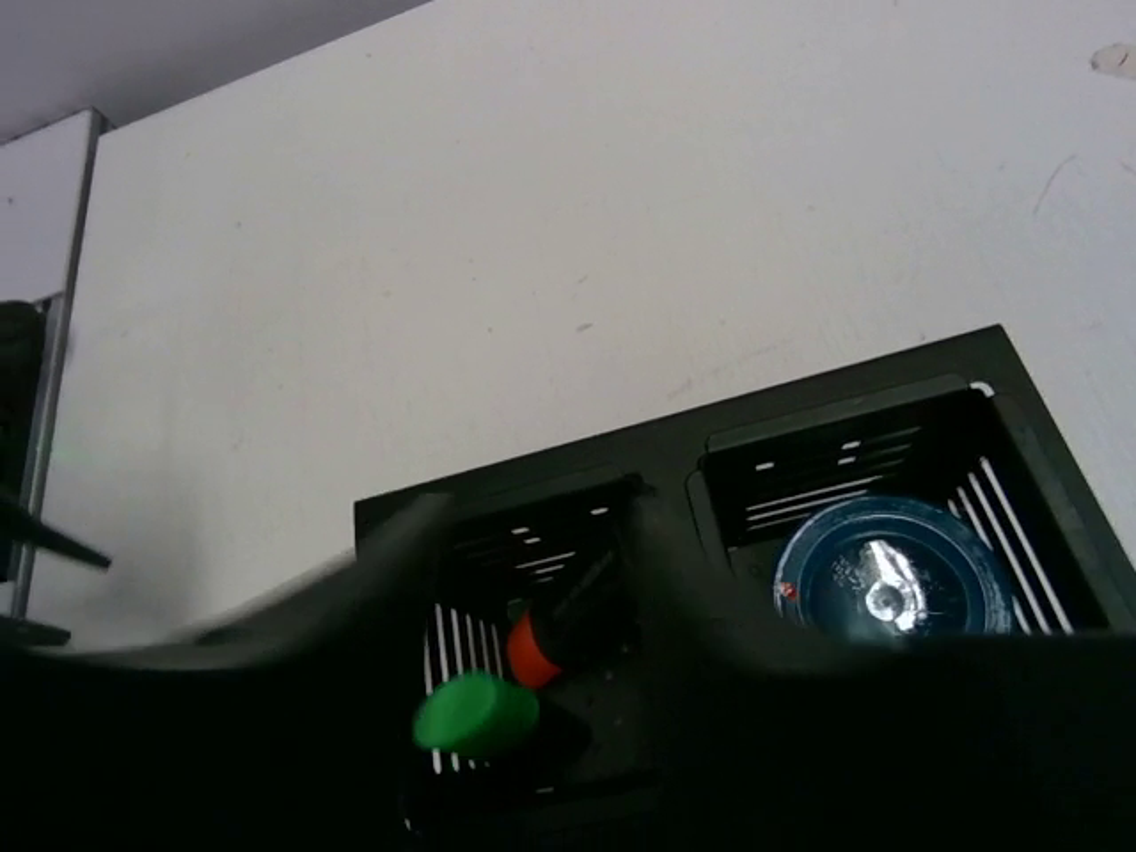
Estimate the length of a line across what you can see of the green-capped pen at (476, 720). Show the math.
True size: about 2.2 cm
Edge pixels: (476, 671), (476, 758)
Apparent size = 758 - 671 = 87 px
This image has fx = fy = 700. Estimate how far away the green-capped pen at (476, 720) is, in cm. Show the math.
Depth = focal length * true size / apparent size = 700 * 2.2 / 87 = 17.7 cm
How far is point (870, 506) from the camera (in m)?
0.200
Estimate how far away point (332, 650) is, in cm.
7.9
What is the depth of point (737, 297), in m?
0.350
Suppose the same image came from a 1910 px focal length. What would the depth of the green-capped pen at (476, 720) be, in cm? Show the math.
Depth = focal length * true size / apparent size = 1910 * 2.2 / 87 = 48.3 cm
